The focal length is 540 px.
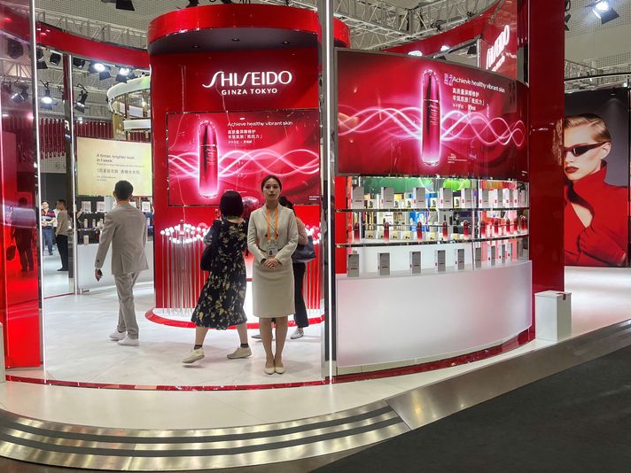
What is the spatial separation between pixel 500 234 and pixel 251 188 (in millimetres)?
2718

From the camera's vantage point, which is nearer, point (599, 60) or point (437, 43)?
point (437, 43)

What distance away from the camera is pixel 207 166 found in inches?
238

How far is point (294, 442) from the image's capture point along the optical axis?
2809 millimetres

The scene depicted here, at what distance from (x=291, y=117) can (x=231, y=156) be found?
2.60ft

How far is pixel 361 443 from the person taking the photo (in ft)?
9.46

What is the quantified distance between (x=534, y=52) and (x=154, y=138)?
13.6ft

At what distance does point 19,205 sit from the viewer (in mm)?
4011

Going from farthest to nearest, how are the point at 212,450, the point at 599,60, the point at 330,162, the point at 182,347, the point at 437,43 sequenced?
the point at 599,60, the point at 437,43, the point at 182,347, the point at 330,162, the point at 212,450

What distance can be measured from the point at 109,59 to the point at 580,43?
11.1m

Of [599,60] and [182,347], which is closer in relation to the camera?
[182,347]

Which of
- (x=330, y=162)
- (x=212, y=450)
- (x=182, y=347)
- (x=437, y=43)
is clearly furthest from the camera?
(x=437, y=43)

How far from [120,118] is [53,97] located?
9.44m

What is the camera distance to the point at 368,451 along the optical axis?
9.28ft

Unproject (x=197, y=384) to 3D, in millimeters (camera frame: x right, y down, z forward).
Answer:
(-822, 1032, 3725)

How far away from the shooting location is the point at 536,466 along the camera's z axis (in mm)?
2684

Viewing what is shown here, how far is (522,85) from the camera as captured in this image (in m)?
4.97

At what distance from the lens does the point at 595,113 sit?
11065 mm

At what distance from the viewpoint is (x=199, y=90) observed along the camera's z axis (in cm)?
607

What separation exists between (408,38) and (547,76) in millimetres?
8278

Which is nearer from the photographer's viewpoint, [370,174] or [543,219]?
[370,174]

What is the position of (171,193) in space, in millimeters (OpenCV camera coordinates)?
(-1648, -492, 6133)

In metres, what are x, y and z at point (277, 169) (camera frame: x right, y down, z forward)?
(-0.42, -0.75, 5.97)
